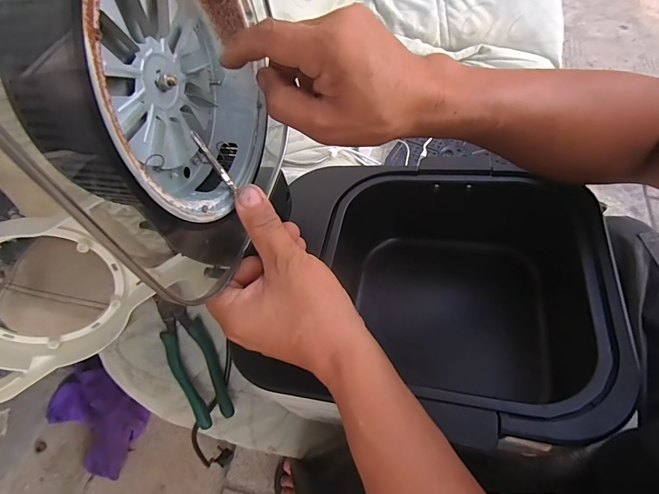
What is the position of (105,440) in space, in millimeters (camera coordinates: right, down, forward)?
(-414, 358, 692)

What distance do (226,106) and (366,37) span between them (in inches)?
5.41

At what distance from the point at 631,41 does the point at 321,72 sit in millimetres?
1919

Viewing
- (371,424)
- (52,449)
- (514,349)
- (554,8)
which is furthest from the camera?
(554,8)

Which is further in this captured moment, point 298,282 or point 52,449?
point 52,449

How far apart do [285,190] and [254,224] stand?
0.434 ft

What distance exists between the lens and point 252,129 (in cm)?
32.0

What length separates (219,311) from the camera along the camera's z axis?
283 millimetres

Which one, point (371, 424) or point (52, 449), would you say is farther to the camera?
point (52, 449)

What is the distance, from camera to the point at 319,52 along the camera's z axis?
24.0cm

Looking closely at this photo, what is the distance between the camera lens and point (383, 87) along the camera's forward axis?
0.842ft

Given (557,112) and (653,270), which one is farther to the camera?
(653,270)

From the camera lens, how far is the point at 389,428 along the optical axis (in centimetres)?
23.2

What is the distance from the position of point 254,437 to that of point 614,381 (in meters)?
0.37

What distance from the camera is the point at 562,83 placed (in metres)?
0.30

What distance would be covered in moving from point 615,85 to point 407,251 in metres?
0.27

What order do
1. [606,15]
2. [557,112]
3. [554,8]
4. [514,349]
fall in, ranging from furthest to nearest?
1. [606,15]
2. [554,8]
3. [514,349]
4. [557,112]

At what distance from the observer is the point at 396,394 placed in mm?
248

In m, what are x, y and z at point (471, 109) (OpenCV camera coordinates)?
(0.107, -0.104, 0.281)

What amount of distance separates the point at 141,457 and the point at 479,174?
81.0 centimetres

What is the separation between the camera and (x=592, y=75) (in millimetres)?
304

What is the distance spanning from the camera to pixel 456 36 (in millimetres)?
836

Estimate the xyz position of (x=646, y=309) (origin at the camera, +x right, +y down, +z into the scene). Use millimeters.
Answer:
(375, 74, 442)
